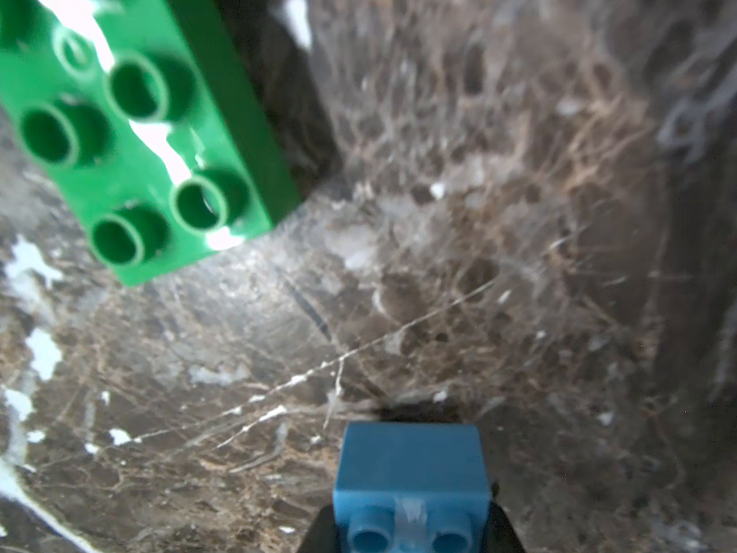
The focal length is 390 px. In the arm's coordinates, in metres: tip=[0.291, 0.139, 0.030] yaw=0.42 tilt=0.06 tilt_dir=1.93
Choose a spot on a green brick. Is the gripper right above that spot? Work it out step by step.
Green brick: at (88, 27)
Where the gripper would land: (405, 524)
Error right in the image ~ -0.046 m
Error up in the image ~ 0.095 m
Image right, in the arm's axes = (cos(yaw), sin(yaw)) = (cos(0.42), sin(0.42)) = (0.913, 0.408)
Image up, in the arm's axes = (-sin(yaw), cos(yaw)) = (-0.408, 0.913)
Move = error right * image right + error up * image up = -0.046 * (0.913, 0.408) + 0.095 * (-0.408, 0.913) = (-0.081, 0.068) m
Goal = tip + move = (0.291, 0.139) + (-0.081, 0.068) = (0.210, 0.207) m
Distance to move = sqrt((-0.081)**2 + 0.068**2) = 0.106 m
Lined up (within 0.02 m)? 0.106 >= 0.02, so no
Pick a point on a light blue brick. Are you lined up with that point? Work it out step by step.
Light blue brick: at (410, 484)
Where the gripper would land: (405, 524)
Error right in the image ~ 0.001 m
Error up in the image ~ 0.018 m
Image right, in the arm's axes = (cos(yaw), sin(yaw)) = (cos(0.42), sin(0.42)) = (0.913, 0.408)
Image up, in the arm's axes = (-sin(yaw), cos(yaw)) = (-0.408, 0.913)
Move = error right * image right + error up * image up = 0.001 * (0.913, 0.408) + 0.018 * (-0.408, 0.913) = (-0.006, 0.017) m
Goal = tip + move = (0.291, 0.139) + (-0.006, 0.017) = (0.285, 0.156) m
Distance to move = sqrt((-0.006)**2 + 0.017**2) = 0.018 m
Lined up (within 0.02 m)? 0.018 < 0.02, so yes
